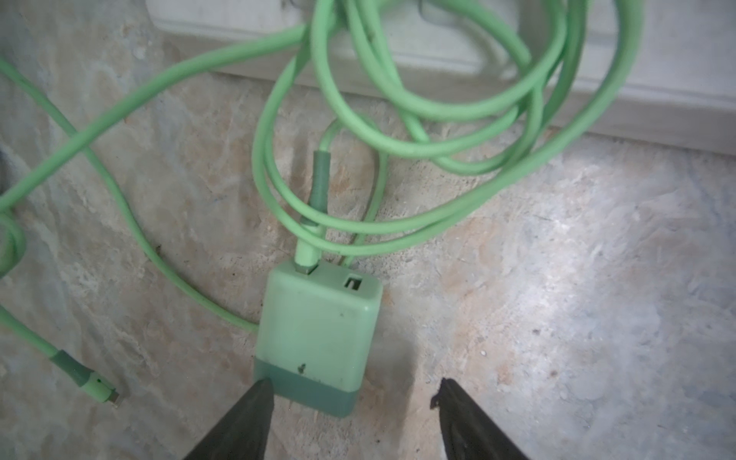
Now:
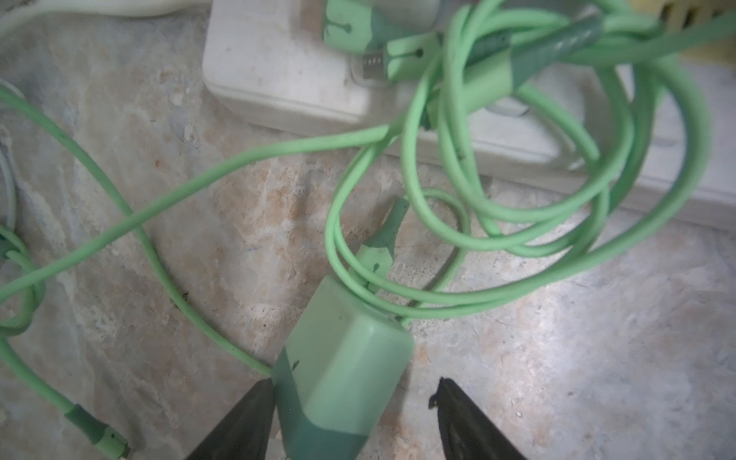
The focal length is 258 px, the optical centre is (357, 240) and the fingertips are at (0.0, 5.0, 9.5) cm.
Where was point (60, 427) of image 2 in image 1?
[54, 378]
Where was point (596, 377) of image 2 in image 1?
[561, 312]
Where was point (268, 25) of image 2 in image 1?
out of view
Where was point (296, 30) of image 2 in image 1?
out of view
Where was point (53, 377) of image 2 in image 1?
[44, 332]
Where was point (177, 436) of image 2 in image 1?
[158, 385]
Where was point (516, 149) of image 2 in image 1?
[455, 61]
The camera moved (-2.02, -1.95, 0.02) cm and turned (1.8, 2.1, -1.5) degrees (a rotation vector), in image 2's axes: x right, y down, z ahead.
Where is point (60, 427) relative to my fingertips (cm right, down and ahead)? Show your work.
Same point in image 1: (54, 378)
Lens distortion: small
Without the rotation = (54, 378) rotated by (-1.8, -2.1, 1.5) degrees = (21, 387)
Shift in y = 387 − 427 = -40 px
Pixels from centre = 387 − 240 = 147 px
Depth = (focal length × move down − pixels from centre × move ahead) ÷ shift = (258 × (-1.95) − 147 × 0.02) ÷ (-40) = (-503.1 − 2.94) ÷ (-40) = -506.04 ÷ (-40) = 12.7 cm
Right of the camera ≈ -14.8 cm
Down from the camera ≈ 8.7 cm
Offset = (right, down, depth) − fingertips = (-14.8, 8.7, 12.7) − (0.0, 5.0, 9.5) = (-14.8, 3.7, 3.2) cm
Between the fingers? no
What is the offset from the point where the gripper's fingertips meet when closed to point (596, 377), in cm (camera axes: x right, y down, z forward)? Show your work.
Same point in image 1: (561, 312)
Lens distortion: small
Without the rotation = (561, 312) rotated by (-1.8, -2.1, 1.5) degrees = (546, 324)
Shift in y = 324 − 377 = -53 px
Pixels from centre = 324 − 240 = 84 px
Depth = (focal length × move down − pixels from centre × move ahead) ÷ shift = (258 × (-1.95) − 84 × 0.02) ÷ (-53) = (-503.1 − 1.68) ÷ (-53) = -504.78 ÷ (-53) = 9.5 cm
Right of the camera ≈ 8.9 cm
Down from the camera ≈ 4.7 cm
Offset = (right, down, depth) − fingertips = (8.9, 4.7, 9.5) − (0.0, 5.0, 9.5) = (8.9, -0.3, 0.0) cm
Between the fingers? no
